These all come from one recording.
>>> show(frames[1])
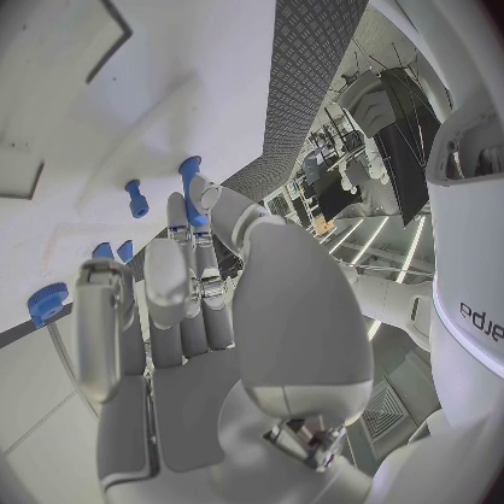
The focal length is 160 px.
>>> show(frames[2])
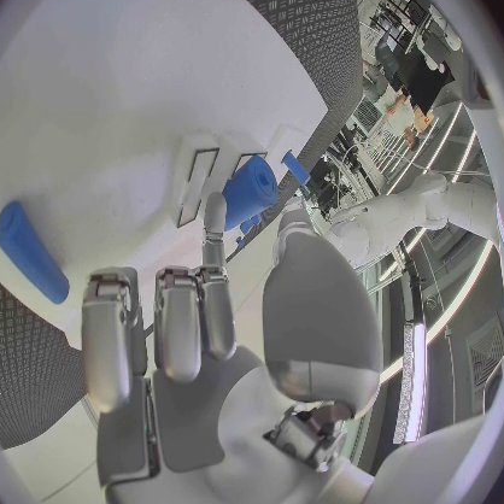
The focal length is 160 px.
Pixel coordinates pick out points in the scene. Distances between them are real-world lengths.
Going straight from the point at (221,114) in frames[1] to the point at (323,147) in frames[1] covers 104.6 inches.
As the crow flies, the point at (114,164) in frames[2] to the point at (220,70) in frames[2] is 2.8 inches.
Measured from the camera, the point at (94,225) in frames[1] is 3.8 inches away.
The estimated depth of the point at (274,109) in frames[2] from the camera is 5.2 inches.
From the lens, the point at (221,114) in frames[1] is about 4.1 inches away.
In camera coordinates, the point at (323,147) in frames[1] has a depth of 86.1 inches.
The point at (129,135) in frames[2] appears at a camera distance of 2.2 inches.
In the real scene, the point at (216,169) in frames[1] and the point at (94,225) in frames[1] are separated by 5.4 inches, point to point.
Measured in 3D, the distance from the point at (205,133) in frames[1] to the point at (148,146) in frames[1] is 1.8 inches.
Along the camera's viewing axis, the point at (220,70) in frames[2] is 2.7 inches out.
